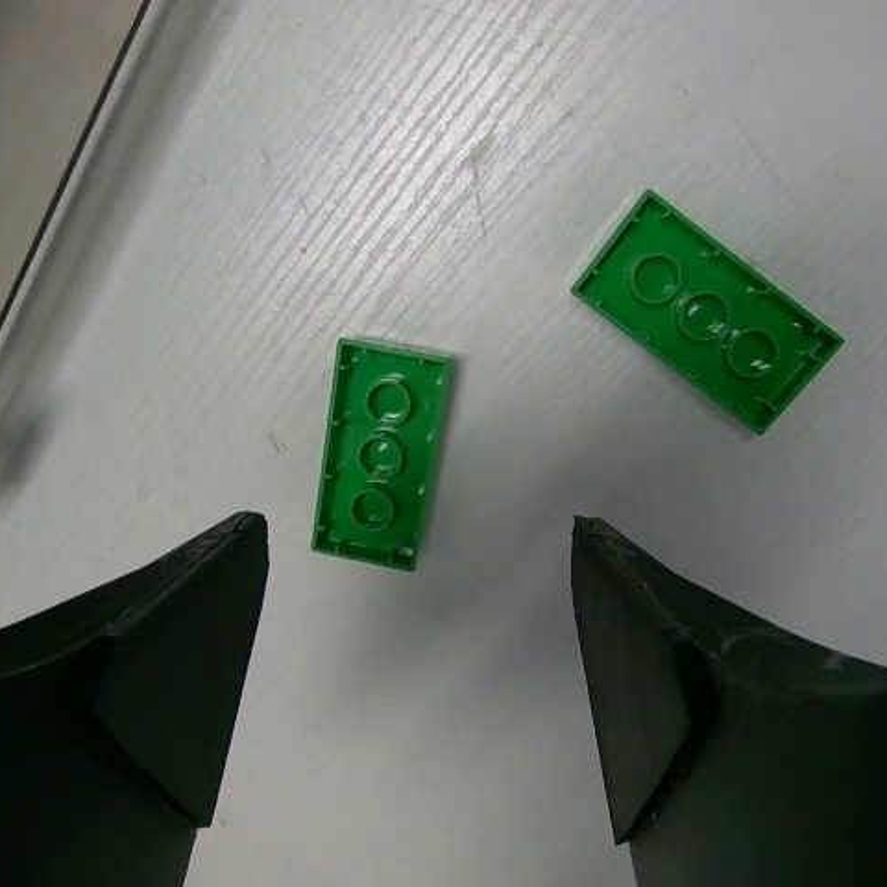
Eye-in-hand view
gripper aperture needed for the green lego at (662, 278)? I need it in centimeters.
3.2 centimeters
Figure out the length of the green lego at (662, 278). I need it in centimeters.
6.5 centimeters
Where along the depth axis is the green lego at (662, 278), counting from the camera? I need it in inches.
7.5 inches
